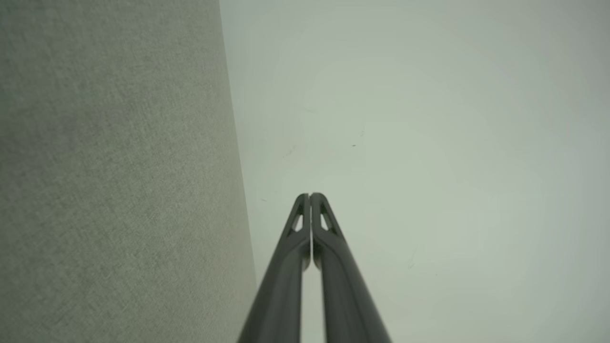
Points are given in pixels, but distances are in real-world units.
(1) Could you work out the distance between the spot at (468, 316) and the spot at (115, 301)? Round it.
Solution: ~1.03 metres
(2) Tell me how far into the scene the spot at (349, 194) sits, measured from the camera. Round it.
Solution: ~0.64 metres
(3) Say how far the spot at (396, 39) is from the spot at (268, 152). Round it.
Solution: ~0.37 metres
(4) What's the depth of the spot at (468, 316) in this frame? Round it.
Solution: ~0.77 metres
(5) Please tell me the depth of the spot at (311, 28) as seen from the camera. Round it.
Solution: ~0.46 metres
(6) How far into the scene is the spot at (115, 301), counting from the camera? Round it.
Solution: ~0.14 metres
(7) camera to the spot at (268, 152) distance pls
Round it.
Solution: ~0.59 metres
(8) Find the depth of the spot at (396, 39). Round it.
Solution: ~0.46 metres
